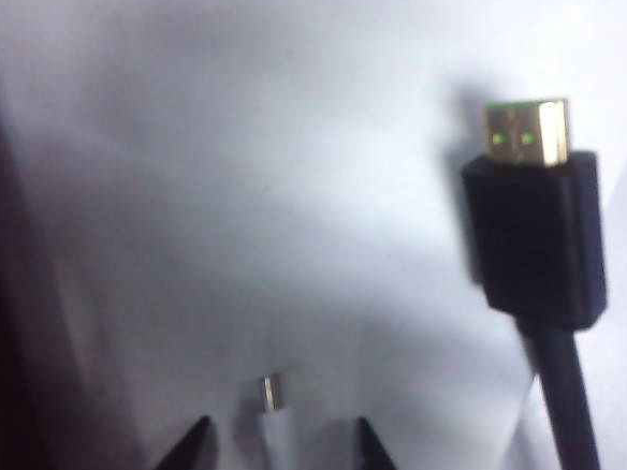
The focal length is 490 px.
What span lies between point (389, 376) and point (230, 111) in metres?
0.07

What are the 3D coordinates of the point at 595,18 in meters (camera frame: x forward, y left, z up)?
(0.090, -0.053, 0.041)

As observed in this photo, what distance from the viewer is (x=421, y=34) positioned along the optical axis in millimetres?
94

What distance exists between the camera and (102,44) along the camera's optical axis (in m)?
0.10

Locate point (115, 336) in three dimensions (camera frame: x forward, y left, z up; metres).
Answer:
(0.111, 0.044, -0.023)

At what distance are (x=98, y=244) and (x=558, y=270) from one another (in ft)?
0.30

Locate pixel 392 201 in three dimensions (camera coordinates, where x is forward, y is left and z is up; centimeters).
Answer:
(9.9, -1.6, 0.7)

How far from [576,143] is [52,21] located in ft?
0.36

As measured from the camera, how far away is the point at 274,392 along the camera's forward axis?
10.7 cm

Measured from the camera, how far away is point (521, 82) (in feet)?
0.30

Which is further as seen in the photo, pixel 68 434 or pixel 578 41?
pixel 68 434

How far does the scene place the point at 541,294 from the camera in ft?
0.27

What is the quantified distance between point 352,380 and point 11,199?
0.08 meters

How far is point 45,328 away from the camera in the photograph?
11.2 centimetres

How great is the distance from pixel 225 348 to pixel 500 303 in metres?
0.06

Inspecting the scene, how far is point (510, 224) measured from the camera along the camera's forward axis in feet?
0.27

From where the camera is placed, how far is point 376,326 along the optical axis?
103 millimetres

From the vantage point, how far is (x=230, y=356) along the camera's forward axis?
0.355ft

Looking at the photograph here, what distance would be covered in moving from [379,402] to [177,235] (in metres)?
0.06
